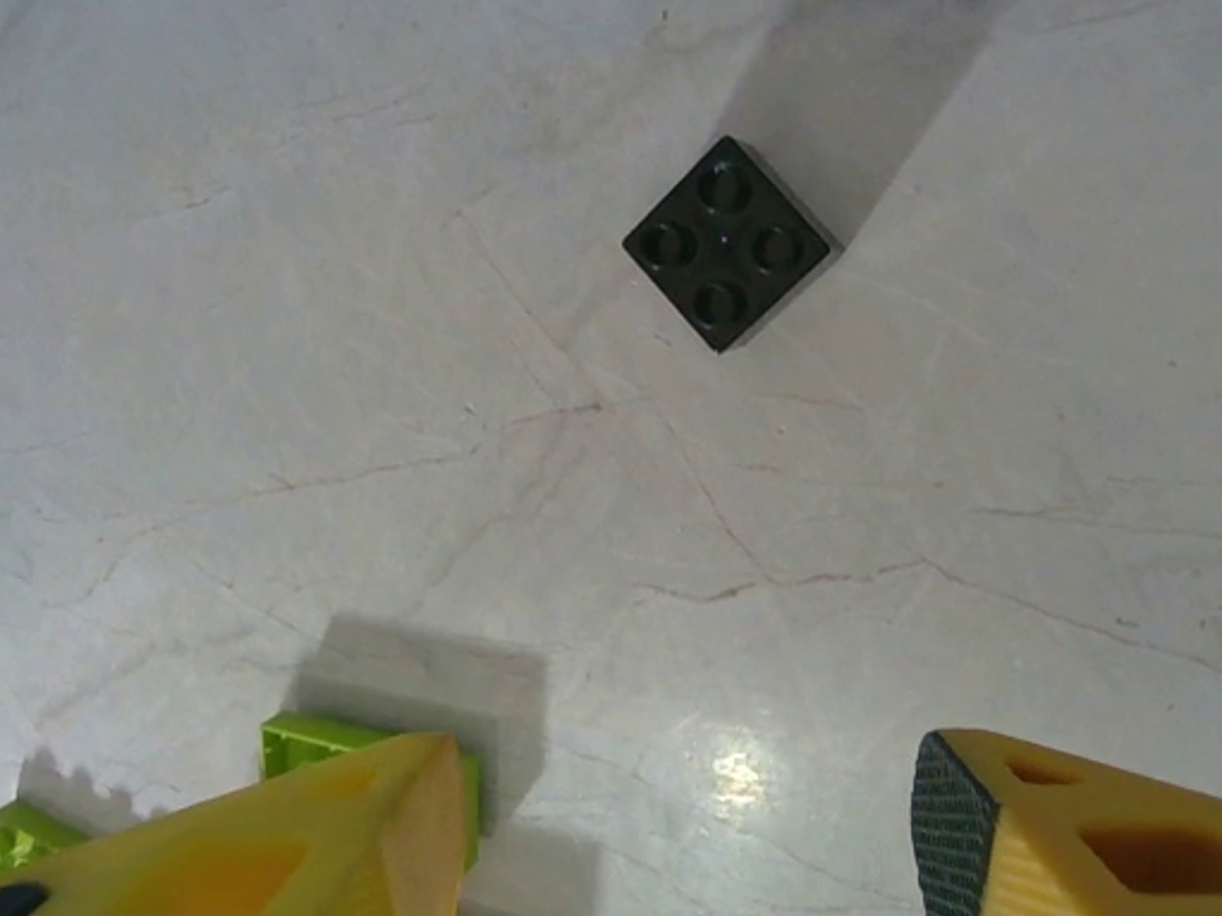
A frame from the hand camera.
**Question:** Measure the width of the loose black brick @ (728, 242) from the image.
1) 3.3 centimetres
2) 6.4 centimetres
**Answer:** 1) 3.3 centimetres

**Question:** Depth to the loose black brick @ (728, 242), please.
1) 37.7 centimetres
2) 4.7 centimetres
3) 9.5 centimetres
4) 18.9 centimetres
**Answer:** 4) 18.9 centimetres

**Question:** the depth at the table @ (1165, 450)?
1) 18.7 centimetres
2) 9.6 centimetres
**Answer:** 1) 18.7 centimetres

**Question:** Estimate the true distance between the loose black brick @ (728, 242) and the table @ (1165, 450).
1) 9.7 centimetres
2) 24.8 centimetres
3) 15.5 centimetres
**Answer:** 1) 9.7 centimetres

